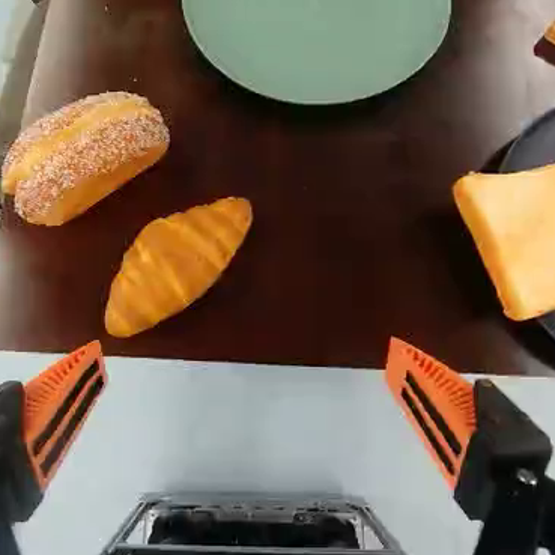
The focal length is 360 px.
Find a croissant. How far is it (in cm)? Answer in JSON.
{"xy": [179, 268], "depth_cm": 25.2}
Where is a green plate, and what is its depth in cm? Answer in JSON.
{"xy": [315, 0], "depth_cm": 34.4}
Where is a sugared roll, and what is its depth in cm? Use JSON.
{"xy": [86, 160], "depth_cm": 26.2}
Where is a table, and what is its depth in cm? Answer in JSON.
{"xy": [315, 233], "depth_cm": 30.1}
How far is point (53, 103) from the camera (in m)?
0.33
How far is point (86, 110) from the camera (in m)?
0.27
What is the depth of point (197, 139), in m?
0.32
